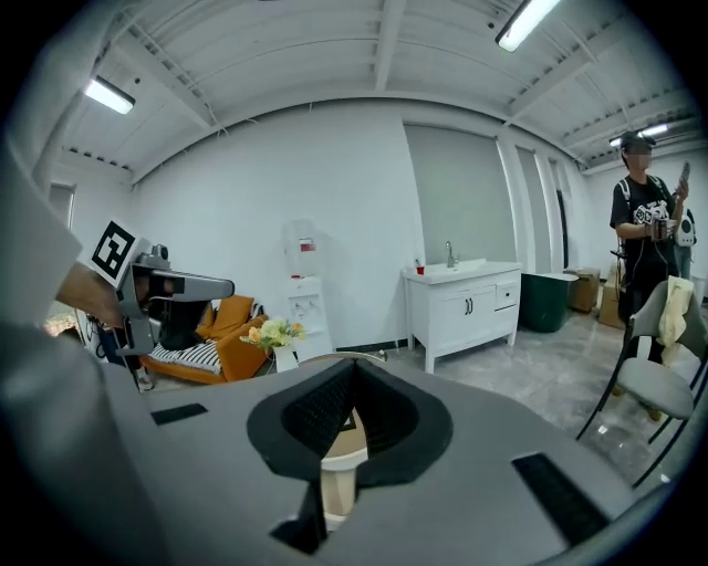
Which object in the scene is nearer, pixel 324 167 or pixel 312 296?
pixel 312 296

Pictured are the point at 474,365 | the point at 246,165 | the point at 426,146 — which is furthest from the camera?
the point at 426,146

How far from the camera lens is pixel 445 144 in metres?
1.57

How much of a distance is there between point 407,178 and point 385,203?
0.36 m

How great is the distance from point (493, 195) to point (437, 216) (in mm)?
967

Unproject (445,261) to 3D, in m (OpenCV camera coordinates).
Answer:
(0.930, -0.143, 1.672)

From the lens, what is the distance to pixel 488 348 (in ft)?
4.22

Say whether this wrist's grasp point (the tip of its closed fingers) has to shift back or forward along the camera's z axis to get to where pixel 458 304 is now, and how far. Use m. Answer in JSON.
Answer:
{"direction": "forward", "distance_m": 1.011}

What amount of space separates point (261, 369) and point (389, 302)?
4.549ft

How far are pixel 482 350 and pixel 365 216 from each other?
5.528 ft

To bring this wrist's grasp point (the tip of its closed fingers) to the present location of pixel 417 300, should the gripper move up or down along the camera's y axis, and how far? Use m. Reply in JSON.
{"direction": "down", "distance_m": 0.155}

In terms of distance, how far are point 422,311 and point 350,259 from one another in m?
0.77

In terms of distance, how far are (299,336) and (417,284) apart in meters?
1.00

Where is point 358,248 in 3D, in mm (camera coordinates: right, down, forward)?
(4, -245, 1514)

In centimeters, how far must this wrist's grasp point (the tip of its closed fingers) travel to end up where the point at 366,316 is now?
151.4

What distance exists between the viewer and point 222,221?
1423mm

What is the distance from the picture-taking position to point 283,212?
144.9 cm

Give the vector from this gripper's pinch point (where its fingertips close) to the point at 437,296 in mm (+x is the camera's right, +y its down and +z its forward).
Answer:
(560, 102, 994)

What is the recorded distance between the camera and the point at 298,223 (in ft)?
4.11

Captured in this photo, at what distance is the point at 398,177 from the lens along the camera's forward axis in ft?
4.82

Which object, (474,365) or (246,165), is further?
(246,165)

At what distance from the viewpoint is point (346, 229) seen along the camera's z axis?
149.3 centimetres

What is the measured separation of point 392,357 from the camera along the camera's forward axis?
1469 millimetres

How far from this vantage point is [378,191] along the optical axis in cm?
147.3

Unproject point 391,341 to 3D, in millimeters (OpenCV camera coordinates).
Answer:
(330, 674, 1612)

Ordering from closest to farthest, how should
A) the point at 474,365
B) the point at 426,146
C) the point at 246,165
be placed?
the point at 474,365, the point at 246,165, the point at 426,146

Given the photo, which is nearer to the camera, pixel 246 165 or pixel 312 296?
pixel 312 296
